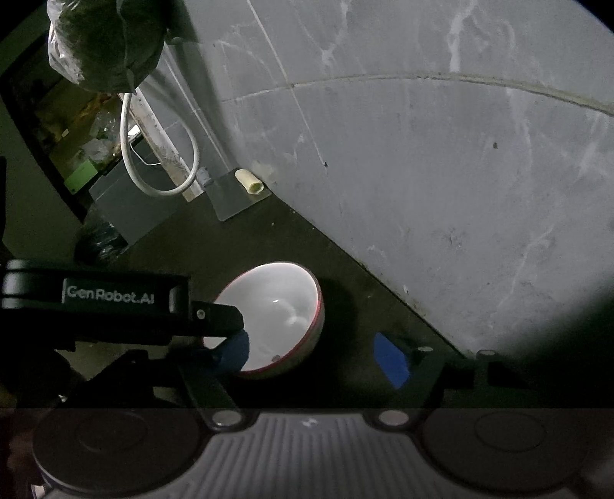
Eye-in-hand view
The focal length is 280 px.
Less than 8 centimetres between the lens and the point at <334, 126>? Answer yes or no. no
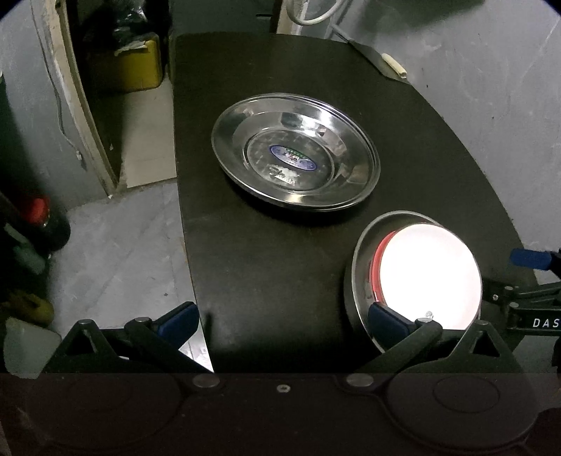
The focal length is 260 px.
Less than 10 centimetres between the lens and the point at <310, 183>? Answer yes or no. no
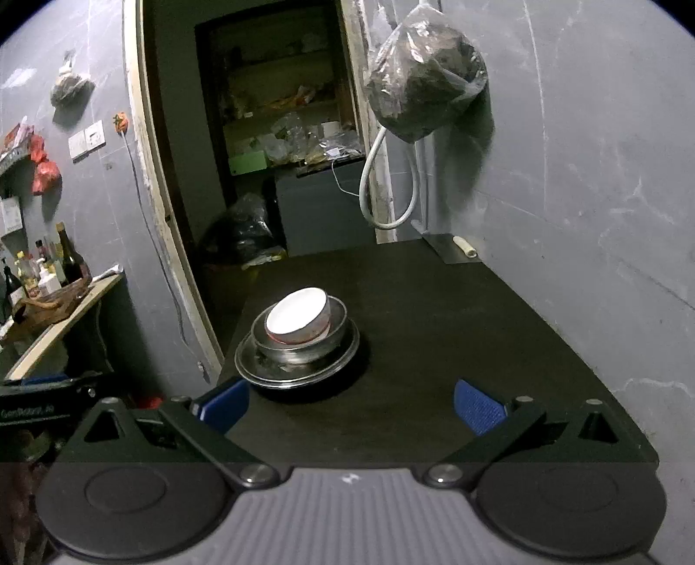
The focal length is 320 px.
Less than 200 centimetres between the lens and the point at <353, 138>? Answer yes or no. yes
